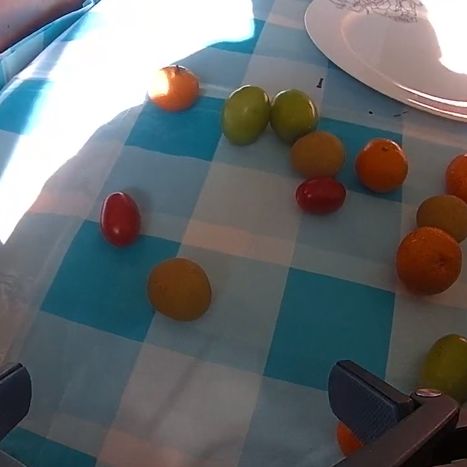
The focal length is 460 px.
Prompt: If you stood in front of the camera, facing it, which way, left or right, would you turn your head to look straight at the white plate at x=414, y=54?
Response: left

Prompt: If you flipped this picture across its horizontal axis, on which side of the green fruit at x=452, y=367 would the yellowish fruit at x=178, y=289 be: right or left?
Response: left

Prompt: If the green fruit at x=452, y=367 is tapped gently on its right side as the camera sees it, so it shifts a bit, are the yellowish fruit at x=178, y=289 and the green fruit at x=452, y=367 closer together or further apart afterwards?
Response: closer together

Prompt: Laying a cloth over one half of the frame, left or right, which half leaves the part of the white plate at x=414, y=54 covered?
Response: right

